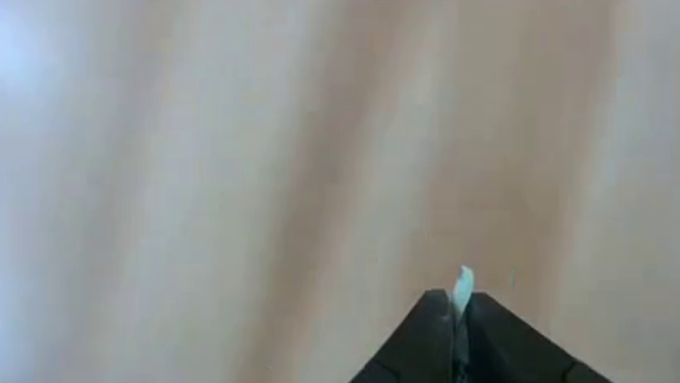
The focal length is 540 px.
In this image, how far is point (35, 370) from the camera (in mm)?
188

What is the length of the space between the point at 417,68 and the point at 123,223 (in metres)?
0.105

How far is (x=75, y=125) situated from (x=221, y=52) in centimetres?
5.5

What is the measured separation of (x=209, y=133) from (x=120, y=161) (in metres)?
0.032

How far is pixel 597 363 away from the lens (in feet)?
0.456

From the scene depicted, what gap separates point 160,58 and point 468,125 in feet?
0.329

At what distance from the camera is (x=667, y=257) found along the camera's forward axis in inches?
5.34

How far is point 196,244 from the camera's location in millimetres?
174

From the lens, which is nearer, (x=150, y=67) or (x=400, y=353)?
(x=400, y=353)

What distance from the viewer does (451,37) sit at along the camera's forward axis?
156mm

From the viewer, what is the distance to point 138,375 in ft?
0.582

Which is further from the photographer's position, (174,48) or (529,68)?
(174,48)

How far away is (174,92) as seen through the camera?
0.588ft

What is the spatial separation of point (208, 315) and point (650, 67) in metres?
0.149

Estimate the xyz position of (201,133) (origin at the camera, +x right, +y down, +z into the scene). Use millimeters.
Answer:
(-42, -18, 176)

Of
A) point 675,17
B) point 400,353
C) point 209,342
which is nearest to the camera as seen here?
point 400,353

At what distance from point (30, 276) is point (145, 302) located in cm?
4.3

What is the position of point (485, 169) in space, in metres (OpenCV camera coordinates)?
(0.042, -0.006, 0.151)

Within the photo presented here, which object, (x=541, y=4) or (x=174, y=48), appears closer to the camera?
(x=541, y=4)

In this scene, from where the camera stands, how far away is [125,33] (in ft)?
0.608

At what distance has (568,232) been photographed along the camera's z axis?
14.3 centimetres

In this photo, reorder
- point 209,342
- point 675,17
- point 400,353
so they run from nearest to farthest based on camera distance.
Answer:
point 400,353 < point 675,17 < point 209,342

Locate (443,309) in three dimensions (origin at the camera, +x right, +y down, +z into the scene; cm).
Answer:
(1.9, 2.1, 9.3)
